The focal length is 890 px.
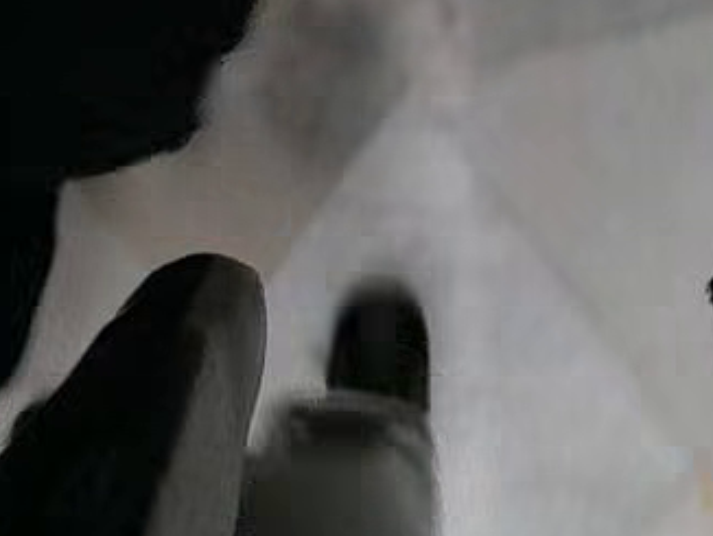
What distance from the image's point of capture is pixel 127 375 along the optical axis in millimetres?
73

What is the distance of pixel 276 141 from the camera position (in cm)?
60.0

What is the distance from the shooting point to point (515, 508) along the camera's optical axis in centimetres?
61.2

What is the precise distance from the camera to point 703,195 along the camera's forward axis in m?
0.589

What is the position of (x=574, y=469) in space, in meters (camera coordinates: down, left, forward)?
(0.136, -0.148, 0.608)

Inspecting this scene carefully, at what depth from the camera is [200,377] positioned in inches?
2.93

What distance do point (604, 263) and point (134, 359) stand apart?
554mm

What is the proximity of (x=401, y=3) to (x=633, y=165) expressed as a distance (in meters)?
0.192

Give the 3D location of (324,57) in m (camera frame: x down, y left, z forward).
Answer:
(-0.145, 0.022, 0.594)

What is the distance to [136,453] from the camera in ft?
0.211

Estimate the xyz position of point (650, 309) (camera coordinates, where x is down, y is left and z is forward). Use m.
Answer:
(0.028, -0.199, 0.597)

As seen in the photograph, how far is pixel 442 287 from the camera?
1.981 feet

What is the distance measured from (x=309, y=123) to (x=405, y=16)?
0.324 ft

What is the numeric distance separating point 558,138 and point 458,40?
96 mm

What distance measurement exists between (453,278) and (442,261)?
14mm

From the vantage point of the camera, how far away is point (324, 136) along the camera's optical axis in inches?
23.58

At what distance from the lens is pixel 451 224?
1.968 ft

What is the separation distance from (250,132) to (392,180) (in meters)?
0.103
